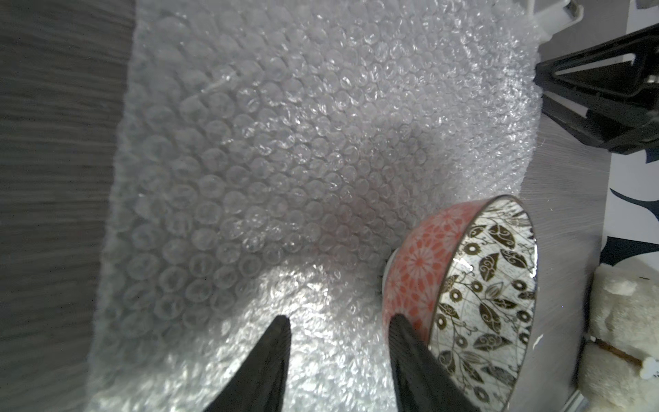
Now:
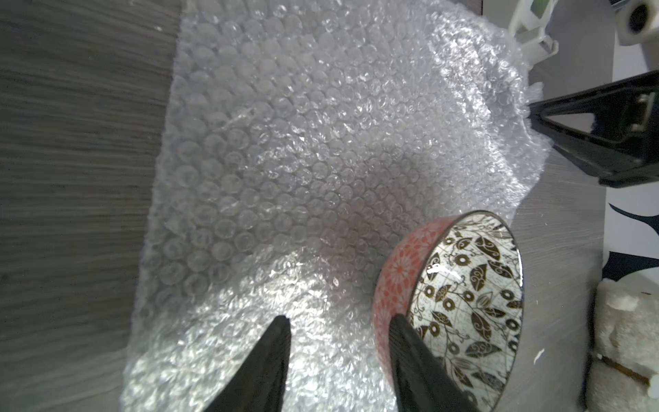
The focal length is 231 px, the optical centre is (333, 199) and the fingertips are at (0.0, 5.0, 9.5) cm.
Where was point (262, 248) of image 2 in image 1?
[253, 235]
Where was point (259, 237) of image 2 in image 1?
[249, 222]
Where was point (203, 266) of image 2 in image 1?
[182, 257]
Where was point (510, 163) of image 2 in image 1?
[518, 145]
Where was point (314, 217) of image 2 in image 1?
[313, 200]
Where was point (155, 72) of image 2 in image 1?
[107, 20]
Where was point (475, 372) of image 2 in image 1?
[485, 366]
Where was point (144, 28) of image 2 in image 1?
out of view
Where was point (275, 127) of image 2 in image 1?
[267, 93]
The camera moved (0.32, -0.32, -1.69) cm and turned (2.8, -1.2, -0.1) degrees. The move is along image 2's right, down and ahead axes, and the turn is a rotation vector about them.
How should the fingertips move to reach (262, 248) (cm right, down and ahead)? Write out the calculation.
Match in image 1: (253, 235)
Lens distortion: small
Without the rotation = (253, 235) rotated by (-2.8, 1.2, 0.1) degrees = (258, 246)
Disparity in x = 258 - 262 = -4 px, too small to triangulate
Depth ≈ 12.3 cm
Right of the camera ≈ -3.8 cm
Down from the camera ≈ 2.4 cm
Offset = (right, down, depth) - fingertips = (-3.8, 2.4, 12.3) - (0.0, 5.0, 9.5) = (-3.8, -2.6, 2.8) cm
Between the fingers? no
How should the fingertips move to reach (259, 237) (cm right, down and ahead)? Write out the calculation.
Match in image 1: (249, 222)
Lens distortion: small
Without the rotation = (249, 222) rotated by (-2.8, 1.2, 0.1) degrees = (254, 233)
Disparity in x = 254 - 259 = -5 px, too small to triangulate
Depth ≈ 12.1 cm
Right of the camera ≈ -3.9 cm
Down from the camera ≈ 1.8 cm
Offset = (right, down, depth) - fingertips = (-3.9, 1.8, 12.1) - (0.0, 5.0, 9.5) = (-3.9, -3.2, 2.6) cm
Between the fingers? no
